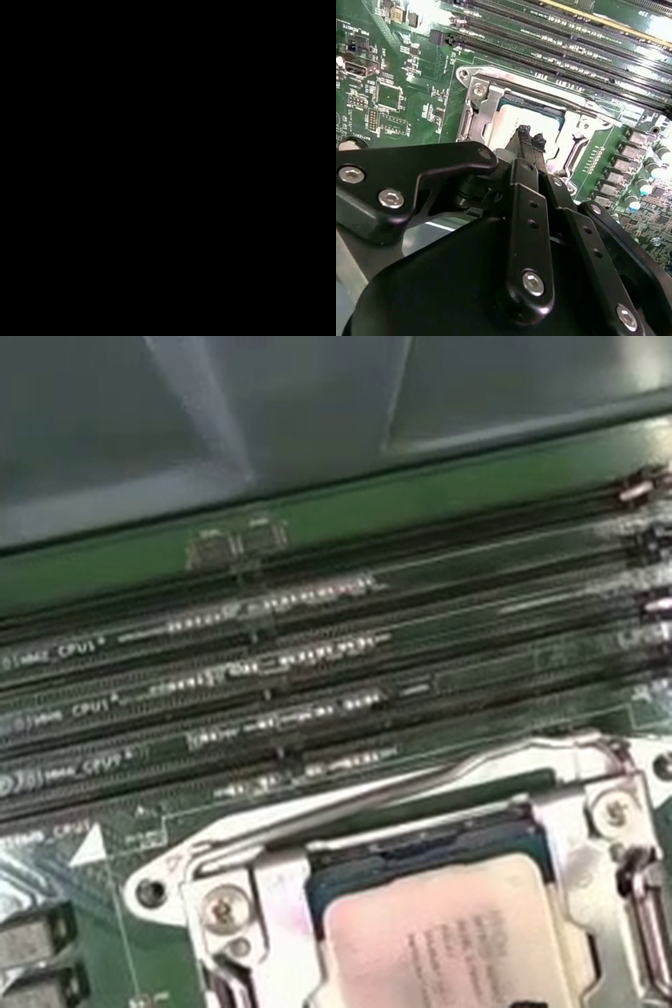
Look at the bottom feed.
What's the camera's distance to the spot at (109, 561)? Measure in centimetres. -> 19.0 cm
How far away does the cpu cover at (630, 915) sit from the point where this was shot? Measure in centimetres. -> 18.6 cm
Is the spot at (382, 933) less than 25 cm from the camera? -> Yes
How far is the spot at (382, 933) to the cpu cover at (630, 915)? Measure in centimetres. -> 4.4 cm
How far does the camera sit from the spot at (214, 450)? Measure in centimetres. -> 15.8 cm
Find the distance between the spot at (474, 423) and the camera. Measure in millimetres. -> 172 mm
